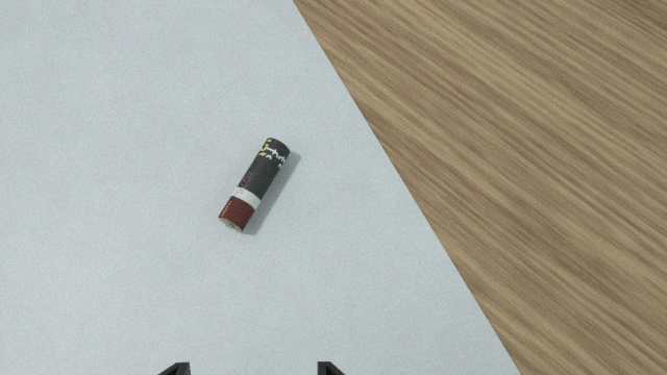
I need to know: is point (289, 80) nearer the camera than point (430, 252) is?
A: Yes
B: No
Answer:
B
How far back from the lens is the battery near (254, 184)?
A: 0.081 metres
B: 0.145 metres
C: 0.258 metres
Answer:
C
Between point (487, 340) and point (653, 103), how much farther out is the latter?
A: 0.101 metres
B: 0.208 metres
C: 0.049 metres
Answer:
C
